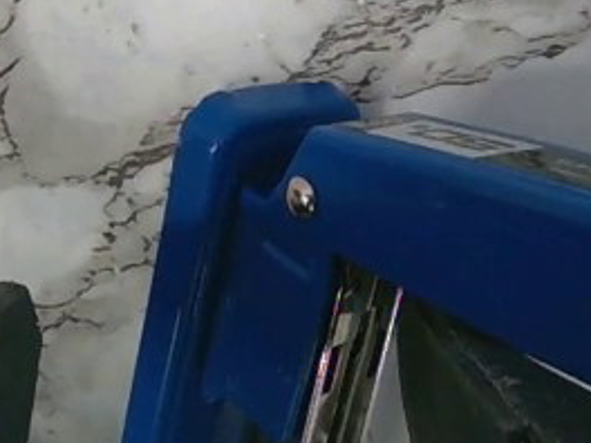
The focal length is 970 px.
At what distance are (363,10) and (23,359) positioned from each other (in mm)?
77

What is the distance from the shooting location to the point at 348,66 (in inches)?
6.41

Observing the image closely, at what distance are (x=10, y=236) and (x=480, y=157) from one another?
0.120 meters

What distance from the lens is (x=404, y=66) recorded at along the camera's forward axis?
15.9cm

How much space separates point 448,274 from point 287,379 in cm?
3.8

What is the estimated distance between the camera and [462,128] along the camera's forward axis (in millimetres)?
151

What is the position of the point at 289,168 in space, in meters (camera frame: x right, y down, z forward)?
(-0.001, -0.008, 0.138)

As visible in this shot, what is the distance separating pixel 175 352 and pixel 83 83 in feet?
0.197

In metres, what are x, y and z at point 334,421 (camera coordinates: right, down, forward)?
(0.006, 0.030, 0.148)

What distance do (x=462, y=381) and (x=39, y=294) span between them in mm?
127

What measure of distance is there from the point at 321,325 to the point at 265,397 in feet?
0.059

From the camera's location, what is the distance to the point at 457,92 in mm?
157

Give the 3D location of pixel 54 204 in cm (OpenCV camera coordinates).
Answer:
(-5.0, -0.4, 19.9)

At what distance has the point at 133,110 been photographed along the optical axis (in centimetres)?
18.3

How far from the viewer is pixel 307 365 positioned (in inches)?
5.69

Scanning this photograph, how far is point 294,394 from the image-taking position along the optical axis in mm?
147

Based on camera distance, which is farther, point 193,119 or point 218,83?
point 218,83

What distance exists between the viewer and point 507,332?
116mm

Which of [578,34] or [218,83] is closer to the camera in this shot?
[578,34]

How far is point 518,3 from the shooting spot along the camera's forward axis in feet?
0.487
